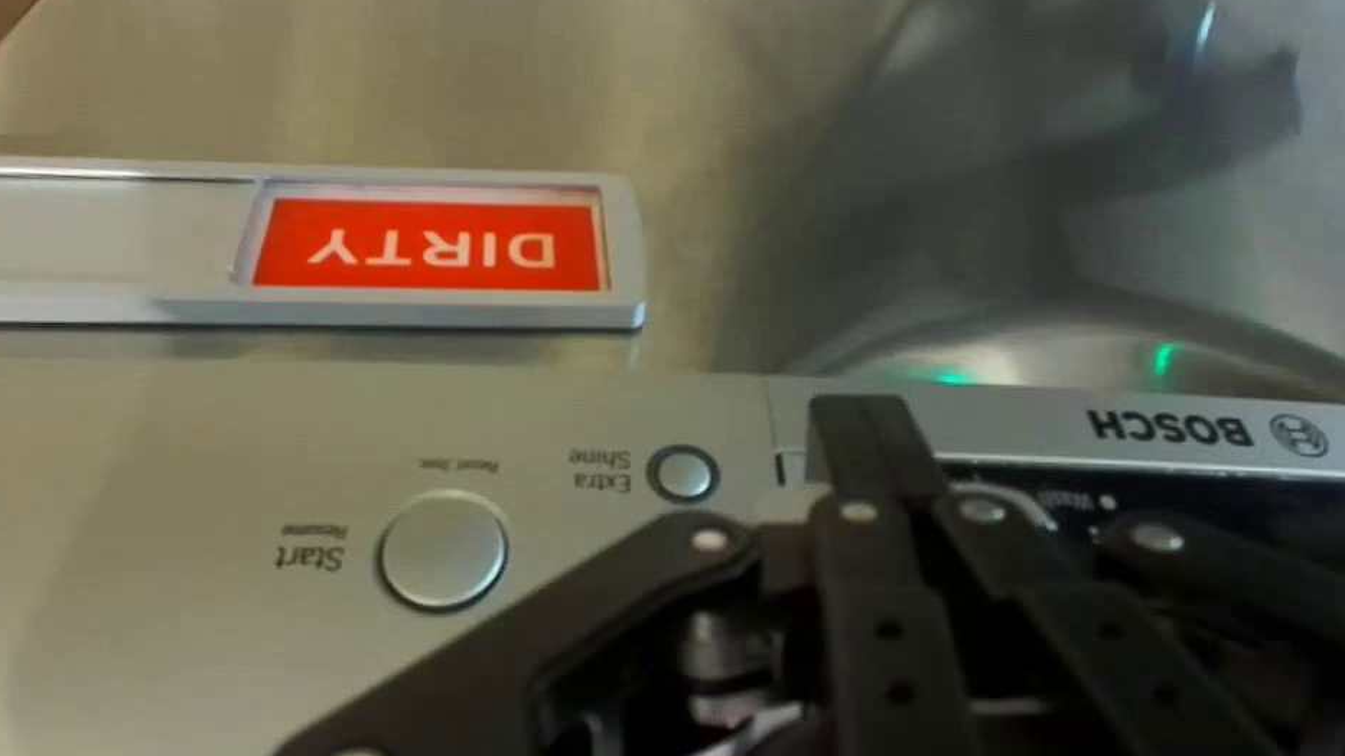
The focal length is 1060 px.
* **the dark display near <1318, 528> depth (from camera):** 20.5 cm
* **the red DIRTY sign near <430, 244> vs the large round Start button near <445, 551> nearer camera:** the large round Start button
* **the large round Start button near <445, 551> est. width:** 2.2 cm
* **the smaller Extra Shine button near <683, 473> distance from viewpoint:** 19.4 cm
